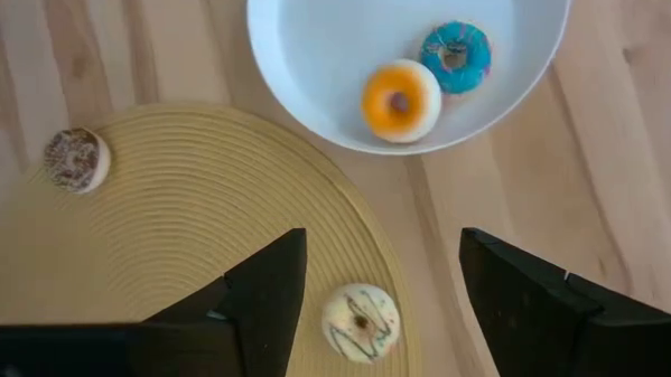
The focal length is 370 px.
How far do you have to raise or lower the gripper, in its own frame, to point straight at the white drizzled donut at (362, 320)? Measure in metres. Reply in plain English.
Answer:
The up/down move of the end effector in its own frame that lines it up with the white drizzled donut at (362, 320) is 0.10 metres down.
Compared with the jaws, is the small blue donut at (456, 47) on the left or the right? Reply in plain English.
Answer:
Aligning the TCP with the small blue donut at (456, 47) requires a shift to the right.
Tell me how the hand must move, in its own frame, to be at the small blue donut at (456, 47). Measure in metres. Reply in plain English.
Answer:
The TCP reaches the small blue donut at (456, 47) after a tool-frame translation of 0.05 metres to the right, 0.06 metres up and 0.14 metres forward.
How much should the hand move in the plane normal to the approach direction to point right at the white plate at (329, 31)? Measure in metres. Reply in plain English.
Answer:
Aligning the claw with the white plate at (329, 31) in the gripper frame takes 0.03 metres to the left and 0.07 metres up.
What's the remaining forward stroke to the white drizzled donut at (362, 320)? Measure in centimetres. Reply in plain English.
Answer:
The approach depth from the fingertips to the white drizzled donut at (362, 320) is about 9 centimetres.
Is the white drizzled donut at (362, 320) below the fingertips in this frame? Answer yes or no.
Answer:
Yes.
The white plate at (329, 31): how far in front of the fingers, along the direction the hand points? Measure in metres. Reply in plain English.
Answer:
Depth-wise, along the approach, the white plate at (329, 31) lies in front of the fingers by 0.17 metres.
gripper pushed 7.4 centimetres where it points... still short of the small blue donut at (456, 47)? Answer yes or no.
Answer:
Yes
